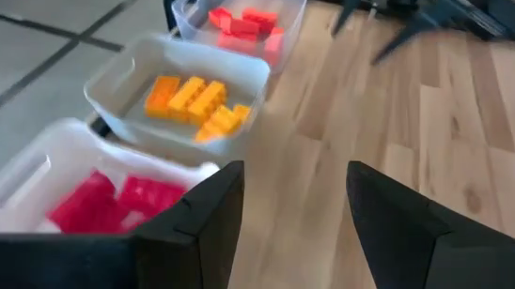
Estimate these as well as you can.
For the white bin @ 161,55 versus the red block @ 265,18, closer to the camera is the white bin.
